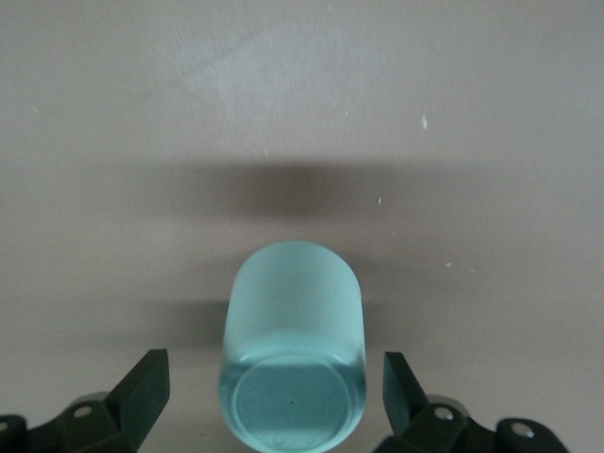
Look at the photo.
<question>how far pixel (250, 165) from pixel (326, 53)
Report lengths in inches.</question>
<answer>3 inches</answer>
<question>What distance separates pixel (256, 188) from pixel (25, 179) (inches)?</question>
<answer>5 inches</answer>
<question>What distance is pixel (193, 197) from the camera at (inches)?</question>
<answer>8 inches</answer>
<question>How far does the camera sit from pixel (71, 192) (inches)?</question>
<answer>8 inches</answer>
